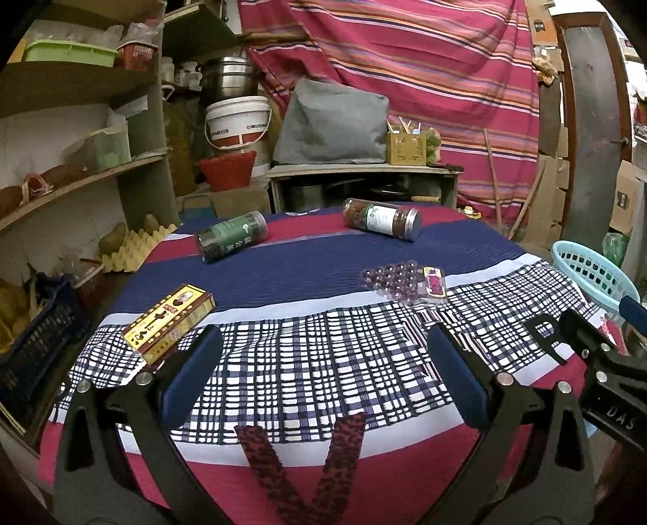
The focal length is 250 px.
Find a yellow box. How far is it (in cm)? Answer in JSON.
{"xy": [405, 148], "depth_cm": 88.0}
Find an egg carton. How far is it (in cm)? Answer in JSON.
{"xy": [138, 245], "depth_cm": 64.7}
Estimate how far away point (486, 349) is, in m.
0.198
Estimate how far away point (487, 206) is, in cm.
134.0
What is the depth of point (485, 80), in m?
0.980
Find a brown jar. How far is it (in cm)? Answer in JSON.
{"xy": [396, 221], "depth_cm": 41.5}
